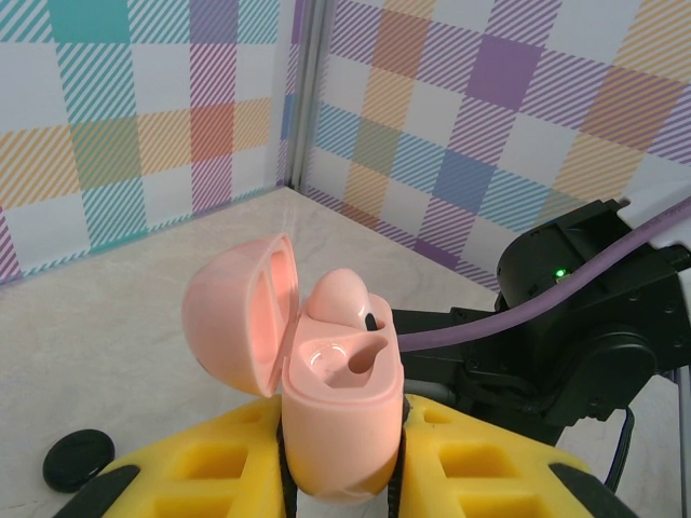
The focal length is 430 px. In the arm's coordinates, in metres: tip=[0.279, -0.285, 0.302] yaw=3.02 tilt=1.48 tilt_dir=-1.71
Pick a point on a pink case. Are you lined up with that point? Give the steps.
Pink case: at (343, 459)
Going straight down, the gripper lands at: (343, 420)
Error right in the picture ≈ -0.003 m
Error up in the picture ≈ -0.019 m
Picture right, in the arm's axes = (cos(yaw), sin(yaw)) = (cos(3.02), sin(3.02)) = (-0.993, 0.121)
Picture up, in the arm's axes = (-sin(yaw), cos(yaw)) = (-0.121, -0.993)
Move = error right · picture right + error up · picture up = -0.003 · (-0.993, 0.121) + (-0.019) · (-0.121, -0.993) = (0.005, 0.019) m
New position = tip + move = (0.279, -0.285) + (0.005, 0.019) = (0.284, -0.266) m
Length of the move = √(0.005² + 0.019²) = 0.01965 m
Lined up (within 0.02 m)? 0.01965 < 0.02, so yes
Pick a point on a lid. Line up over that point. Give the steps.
Lid: at (240, 313)
Going straight down, the gripper lands at: (343, 420)
Error right in the picture ≈ -0.022 m
Error up in the picture ≈ -0.008 m (measured in the arm's xy plane; from this camera angle, the point appears above the landing spot)
Picture right, in the arm's axes = (cos(yaw), sin(yaw)) = (cos(3.02), sin(3.02)) = (-0.993, 0.121)
Picture up, in the arm's axes = (-sin(yaw), cos(yaw)) = (-0.121, -0.993)
Move = error right · picture right + error up · picture up = -0.022 · (-0.993, 0.121) + (-0.008) · (-0.121, -0.993) = (0.023, 0.005) m
New position = tip + move = (0.279, -0.285) + (0.023, 0.005) = (0.302, -0.280) m
Length of the move = √(0.023² + 0.005²) = 0.024 m
Lined up before moving (within 0.02 m)? 0.024 ≥ 0.02, so no
